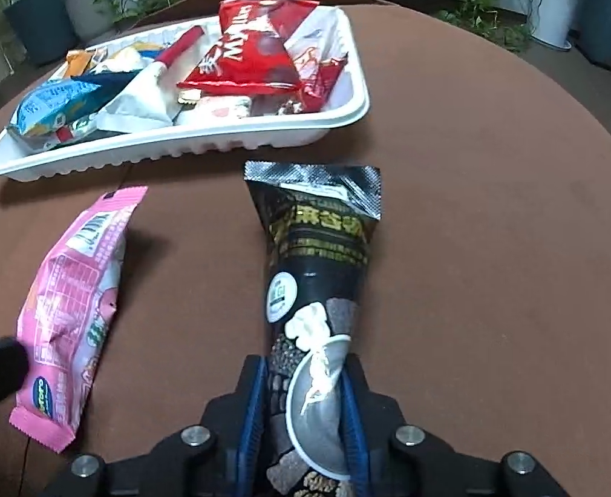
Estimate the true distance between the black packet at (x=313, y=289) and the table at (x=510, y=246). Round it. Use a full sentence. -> The distance of the black packet at (x=313, y=289) from the table at (x=510, y=246) is about 10 cm.
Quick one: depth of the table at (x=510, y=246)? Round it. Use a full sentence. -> From the lens, the table at (x=510, y=246) is about 15 cm away.
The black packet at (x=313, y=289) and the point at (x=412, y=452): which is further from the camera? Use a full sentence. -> Comparing how far the black packet at (x=313, y=289) and the point at (x=412, y=452) are from the camera, the farther is the black packet at (x=313, y=289).
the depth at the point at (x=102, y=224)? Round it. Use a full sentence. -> In this image, the depth of the point at (x=102, y=224) is roughly 13 cm.
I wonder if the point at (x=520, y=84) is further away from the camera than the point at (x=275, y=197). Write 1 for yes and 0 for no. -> 1
